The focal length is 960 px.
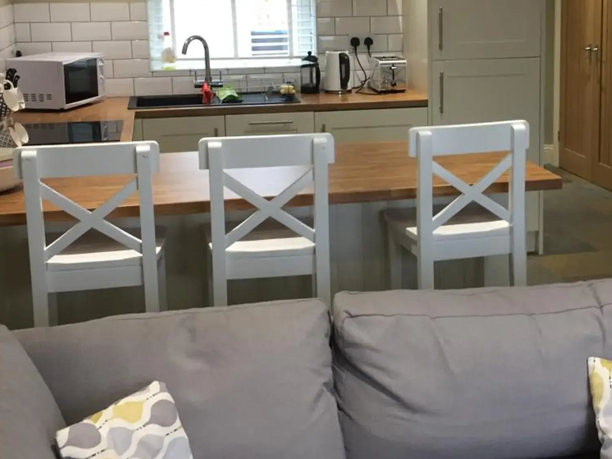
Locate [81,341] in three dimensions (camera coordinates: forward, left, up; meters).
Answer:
(2.35, 0.52, -0.26)

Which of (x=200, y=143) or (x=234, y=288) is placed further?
(x=234, y=288)

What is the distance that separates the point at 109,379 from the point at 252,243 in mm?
1031

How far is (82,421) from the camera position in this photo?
2.16 metres

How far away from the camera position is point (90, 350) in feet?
7.65

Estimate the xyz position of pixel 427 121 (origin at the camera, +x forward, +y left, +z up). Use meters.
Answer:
(5.47, -0.70, 0.62)

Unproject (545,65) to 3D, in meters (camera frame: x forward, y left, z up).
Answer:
(7.10, -1.82, 1.24)

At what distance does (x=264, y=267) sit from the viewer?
3.19 meters

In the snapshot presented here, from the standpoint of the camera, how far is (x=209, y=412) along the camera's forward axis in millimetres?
2283

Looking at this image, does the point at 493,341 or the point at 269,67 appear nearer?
the point at 493,341

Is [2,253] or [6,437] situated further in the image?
[2,253]

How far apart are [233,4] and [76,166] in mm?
3161

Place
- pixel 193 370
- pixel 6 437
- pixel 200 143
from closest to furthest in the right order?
pixel 6 437 → pixel 193 370 → pixel 200 143

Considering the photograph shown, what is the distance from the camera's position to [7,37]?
549 centimetres

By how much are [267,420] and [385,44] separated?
4.08 m

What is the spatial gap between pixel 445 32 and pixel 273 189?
239cm

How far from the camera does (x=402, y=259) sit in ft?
12.1

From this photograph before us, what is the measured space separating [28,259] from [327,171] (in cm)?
110

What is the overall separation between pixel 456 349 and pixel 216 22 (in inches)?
157

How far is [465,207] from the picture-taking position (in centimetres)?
343

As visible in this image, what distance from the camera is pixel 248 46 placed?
19.6ft

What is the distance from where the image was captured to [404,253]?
146 inches

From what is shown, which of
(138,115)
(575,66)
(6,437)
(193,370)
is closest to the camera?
(6,437)
